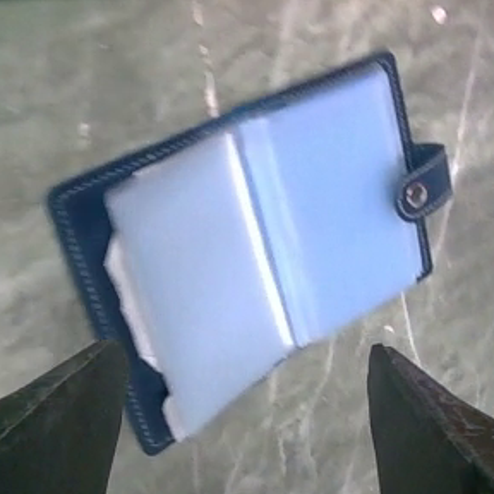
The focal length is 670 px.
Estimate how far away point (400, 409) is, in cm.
10.6
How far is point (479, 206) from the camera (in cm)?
33.2
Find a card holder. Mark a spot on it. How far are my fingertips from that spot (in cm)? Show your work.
Where the fingertips would meet: pixel (276, 360), depth ≈ 14.9 cm
Card holder: pixel (247, 235), depth ≈ 25.6 cm
Ahead = object depth - fingertip depth = 25.6 - 14.9 = 10.7 cm
Right of the fingertips ≈ -1.0 cm
Down from the fingertips ≈ -3.4 cm
Total distance = √(ahead² + right² + down²) = √(10.7² + (-1.0)² + (-3.4)²) = 11.3 cm
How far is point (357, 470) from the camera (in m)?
0.326
